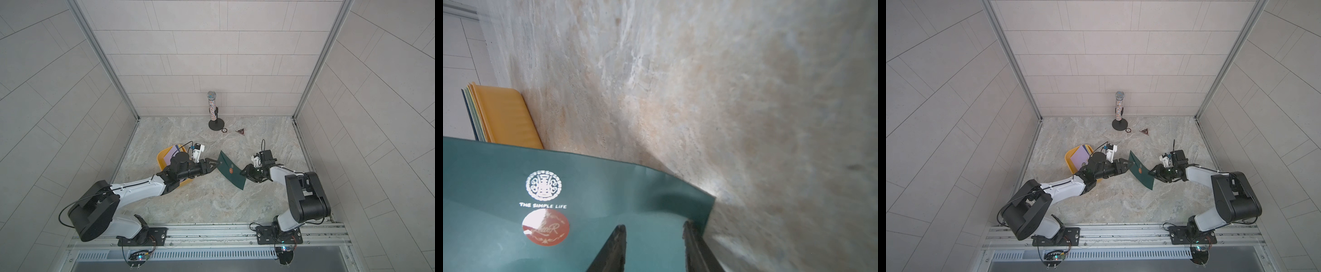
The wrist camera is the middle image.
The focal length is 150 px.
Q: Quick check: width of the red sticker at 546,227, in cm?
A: 3
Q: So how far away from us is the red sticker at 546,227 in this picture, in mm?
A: 115
